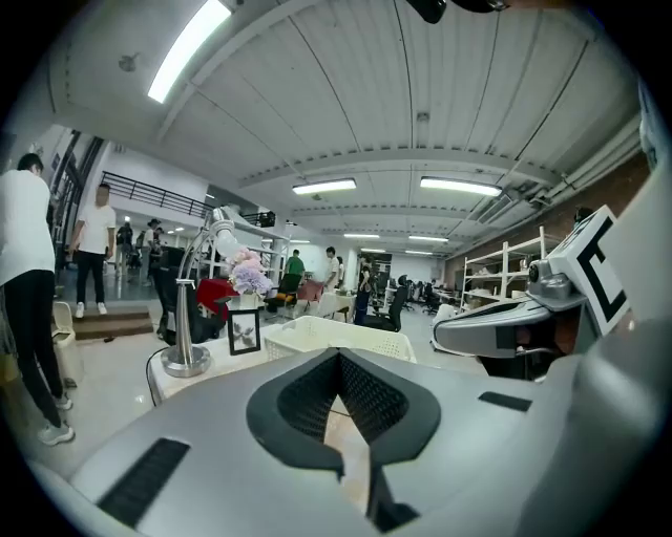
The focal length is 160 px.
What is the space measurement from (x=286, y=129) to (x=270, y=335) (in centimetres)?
242.2

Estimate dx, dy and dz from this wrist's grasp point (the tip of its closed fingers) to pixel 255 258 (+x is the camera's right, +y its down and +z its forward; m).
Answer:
(-0.315, -0.105, 0.460)

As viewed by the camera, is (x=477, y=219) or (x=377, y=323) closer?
(x=377, y=323)

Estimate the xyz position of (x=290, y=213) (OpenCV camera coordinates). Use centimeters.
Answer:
(-132.9, -170.9, 437.7)

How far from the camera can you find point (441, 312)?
10.364 ft

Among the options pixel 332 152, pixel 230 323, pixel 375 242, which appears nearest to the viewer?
pixel 230 323

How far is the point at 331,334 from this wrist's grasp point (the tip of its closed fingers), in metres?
0.460

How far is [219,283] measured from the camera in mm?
1843

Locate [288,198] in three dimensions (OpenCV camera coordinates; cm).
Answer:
(-117.2, -180.4, 361.6)

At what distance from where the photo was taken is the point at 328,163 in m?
2.138

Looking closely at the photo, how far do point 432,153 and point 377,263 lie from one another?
11.850 ft

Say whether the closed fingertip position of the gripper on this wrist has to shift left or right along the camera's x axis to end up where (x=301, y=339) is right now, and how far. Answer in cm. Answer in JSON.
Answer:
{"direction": "left", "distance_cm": 12.6}

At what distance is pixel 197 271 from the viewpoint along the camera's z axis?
95.54 inches

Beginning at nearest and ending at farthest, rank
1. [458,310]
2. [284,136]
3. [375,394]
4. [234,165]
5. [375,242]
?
[375,394] → [284,136] → [234,165] → [458,310] → [375,242]

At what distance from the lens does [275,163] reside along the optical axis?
235.4 centimetres

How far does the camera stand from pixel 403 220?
4049 mm

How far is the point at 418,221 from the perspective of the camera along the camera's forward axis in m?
3.961

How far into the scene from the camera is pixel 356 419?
0.075m

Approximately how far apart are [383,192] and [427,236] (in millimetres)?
2289

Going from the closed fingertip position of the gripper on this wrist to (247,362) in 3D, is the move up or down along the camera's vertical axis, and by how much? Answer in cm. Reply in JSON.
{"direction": "down", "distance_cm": 23.1}

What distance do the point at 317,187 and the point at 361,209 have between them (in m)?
1.611

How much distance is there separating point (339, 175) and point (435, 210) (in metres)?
2.348

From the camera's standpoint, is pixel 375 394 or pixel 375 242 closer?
pixel 375 394

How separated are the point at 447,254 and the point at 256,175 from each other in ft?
18.726

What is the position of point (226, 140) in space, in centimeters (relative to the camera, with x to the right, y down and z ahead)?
(-163.4, -197.3, 167.3)

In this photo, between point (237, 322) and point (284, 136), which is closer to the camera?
point (237, 322)

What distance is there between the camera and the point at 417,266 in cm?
483.9
